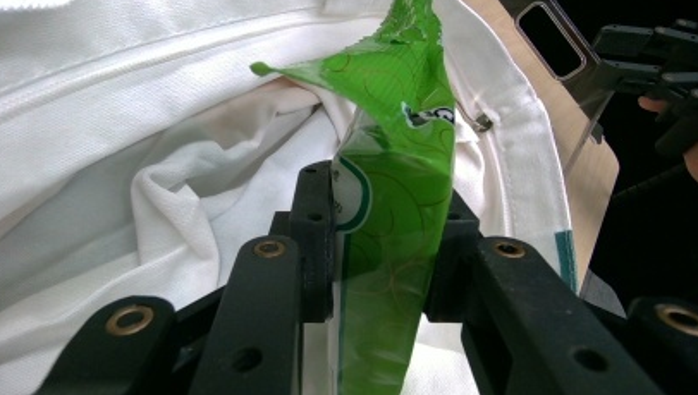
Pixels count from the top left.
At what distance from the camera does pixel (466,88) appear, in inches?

8.2 in

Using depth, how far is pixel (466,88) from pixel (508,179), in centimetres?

5.5 cm

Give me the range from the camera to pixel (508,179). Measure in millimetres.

199 mm

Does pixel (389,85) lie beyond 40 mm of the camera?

yep

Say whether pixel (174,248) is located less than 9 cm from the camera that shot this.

nope

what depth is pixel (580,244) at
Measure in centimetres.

37.6 cm

